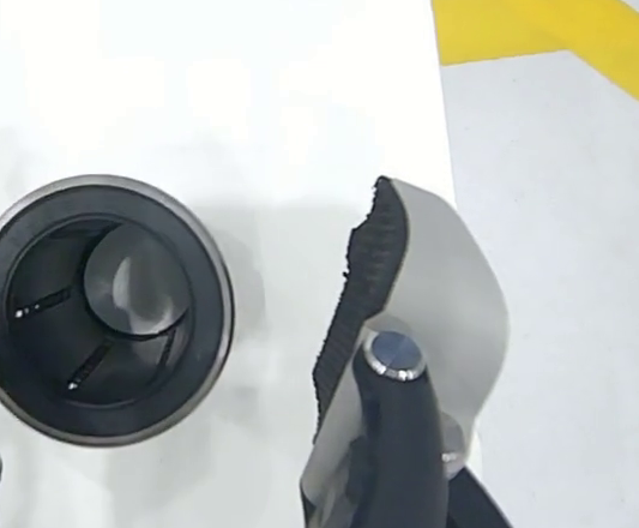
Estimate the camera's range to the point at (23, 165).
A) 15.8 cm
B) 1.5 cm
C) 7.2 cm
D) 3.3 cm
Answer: A)
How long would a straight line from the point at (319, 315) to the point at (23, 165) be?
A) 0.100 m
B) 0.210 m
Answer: A)
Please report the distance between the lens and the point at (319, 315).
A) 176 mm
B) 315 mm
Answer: A)
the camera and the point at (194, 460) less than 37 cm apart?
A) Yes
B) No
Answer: A)
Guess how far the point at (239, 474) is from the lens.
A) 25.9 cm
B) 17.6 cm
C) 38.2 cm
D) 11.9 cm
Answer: B)
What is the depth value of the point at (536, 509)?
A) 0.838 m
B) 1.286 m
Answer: A)
